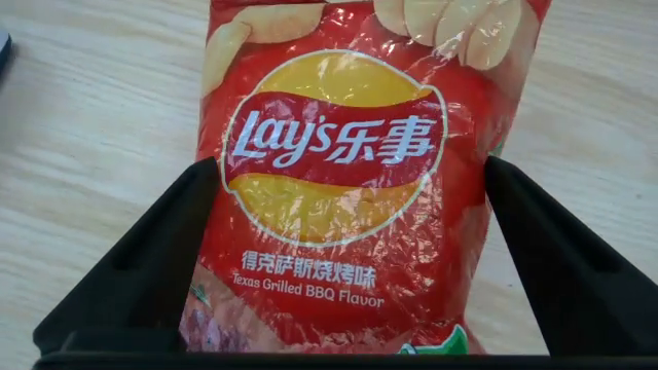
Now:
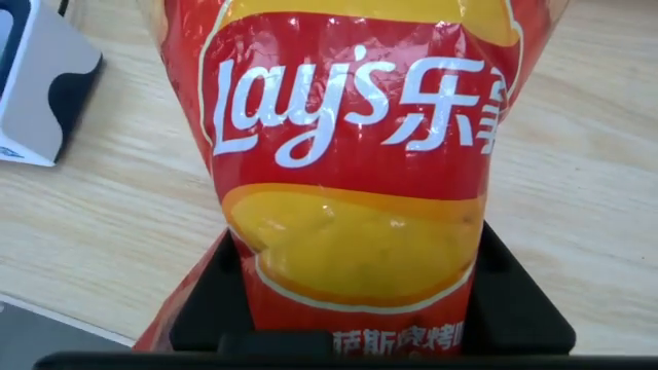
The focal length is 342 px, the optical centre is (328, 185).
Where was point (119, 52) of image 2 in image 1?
[38, 36]
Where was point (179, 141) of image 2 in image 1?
[115, 157]
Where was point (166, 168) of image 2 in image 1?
[96, 194]
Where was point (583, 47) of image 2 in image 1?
[637, 38]
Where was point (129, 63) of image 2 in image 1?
[50, 51]
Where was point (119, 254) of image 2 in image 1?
[26, 317]
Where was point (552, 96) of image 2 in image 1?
[600, 100]
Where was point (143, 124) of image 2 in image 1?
[67, 134]
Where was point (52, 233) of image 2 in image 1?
out of view
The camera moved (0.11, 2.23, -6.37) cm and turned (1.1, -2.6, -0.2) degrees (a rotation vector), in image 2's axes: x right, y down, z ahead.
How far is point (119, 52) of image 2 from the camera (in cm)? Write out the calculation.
In image 1: (38, 36)
Lens distortion: small
Corrected for the turn = (38, 36) rotated by (-1.1, 2.6, 0.2) degrees = (66, 48)
Parallax in x = 66 − 119 = -53 px
Pixels from centre = 66 − 328 = -262 px
Depth = (focal length × move right − pixels from centre × move ahead) ÷ parallax = (342 × 0.11 − (-262) × (-6.37)) ÷ (-53) = (37.62 − 1668.94) ÷ (-53) = -1631.32 ÷ (-53) = 30.8 cm
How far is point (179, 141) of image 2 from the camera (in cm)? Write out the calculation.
In image 1: (115, 157)
Lens distortion: small
Corrected for the turn = (115, 157) rotated by (-1.1, 2.6, 0.2) degrees = (136, 164)
Parallax in x = 136 − 179 = -43 px
Pixels from centre = 136 − 328 = -192 px
Depth = (focal length × move right − pixels from centre × move ahead) ÷ parallax = (342 × 0.11 − (-192) × (-6.37)) ÷ (-43) = (37.62 − 1223.04) ÷ (-43) = -1185.42 ÷ (-43) = 27.6 cm
